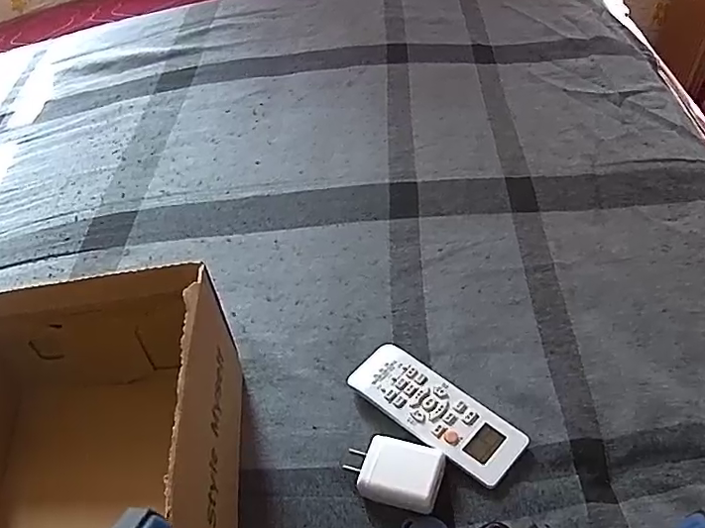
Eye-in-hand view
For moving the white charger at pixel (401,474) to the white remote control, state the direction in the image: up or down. up
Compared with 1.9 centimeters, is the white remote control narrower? no
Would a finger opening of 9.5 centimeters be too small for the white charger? no
